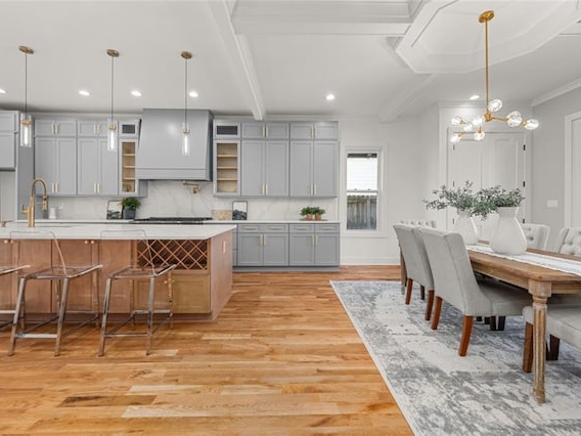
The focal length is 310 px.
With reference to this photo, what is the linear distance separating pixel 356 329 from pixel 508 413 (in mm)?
1289

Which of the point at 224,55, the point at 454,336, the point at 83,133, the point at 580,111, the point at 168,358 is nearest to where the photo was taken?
the point at 168,358

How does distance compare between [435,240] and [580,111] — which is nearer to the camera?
[435,240]

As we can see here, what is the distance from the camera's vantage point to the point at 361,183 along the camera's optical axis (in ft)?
19.9

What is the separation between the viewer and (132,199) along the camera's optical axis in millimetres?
5627

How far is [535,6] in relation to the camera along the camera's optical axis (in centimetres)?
279

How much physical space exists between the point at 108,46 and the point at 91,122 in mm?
2524

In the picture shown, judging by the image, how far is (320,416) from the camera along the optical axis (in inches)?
65.2

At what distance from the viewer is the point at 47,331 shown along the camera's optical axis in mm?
2688

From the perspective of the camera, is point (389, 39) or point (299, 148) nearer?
point (389, 39)

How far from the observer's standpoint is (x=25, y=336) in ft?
7.55

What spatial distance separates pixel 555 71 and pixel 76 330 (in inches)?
239

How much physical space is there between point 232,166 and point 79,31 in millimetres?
2954

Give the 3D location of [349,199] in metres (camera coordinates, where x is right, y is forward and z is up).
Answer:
(1.14, 6.04, 0.37)

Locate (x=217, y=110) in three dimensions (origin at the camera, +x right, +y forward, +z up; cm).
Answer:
(-126, 539, 186)

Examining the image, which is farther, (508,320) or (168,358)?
(508,320)

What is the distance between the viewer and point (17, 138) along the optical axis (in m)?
4.96

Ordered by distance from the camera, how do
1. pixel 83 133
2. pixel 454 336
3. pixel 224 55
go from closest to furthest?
1. pixel 454 336
2. pixel 224 55
3. pixel 83 133

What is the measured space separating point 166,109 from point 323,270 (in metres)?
3.85

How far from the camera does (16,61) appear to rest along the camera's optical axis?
3650 millimetres

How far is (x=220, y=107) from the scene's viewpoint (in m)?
5.28

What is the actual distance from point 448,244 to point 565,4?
95.6 inches

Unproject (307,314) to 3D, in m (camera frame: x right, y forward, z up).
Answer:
(0.17, 3.21, -0.99)
